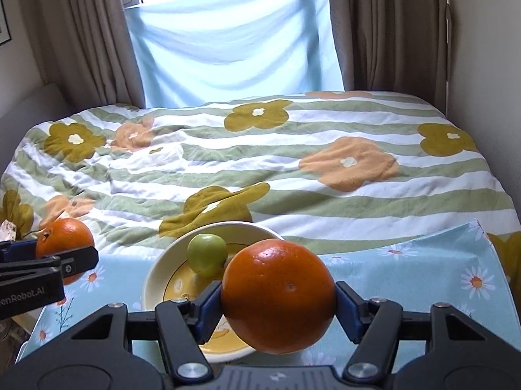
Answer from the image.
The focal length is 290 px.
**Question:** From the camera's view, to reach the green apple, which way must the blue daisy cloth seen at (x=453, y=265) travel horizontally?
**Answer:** Left

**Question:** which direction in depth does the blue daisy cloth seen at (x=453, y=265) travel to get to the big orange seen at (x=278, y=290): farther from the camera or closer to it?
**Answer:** Closer

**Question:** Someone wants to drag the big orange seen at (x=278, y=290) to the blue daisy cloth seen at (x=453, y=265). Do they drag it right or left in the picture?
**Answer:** Right

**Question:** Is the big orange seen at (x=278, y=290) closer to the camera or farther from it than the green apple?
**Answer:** Closer

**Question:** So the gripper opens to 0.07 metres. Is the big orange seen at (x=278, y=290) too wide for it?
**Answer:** No

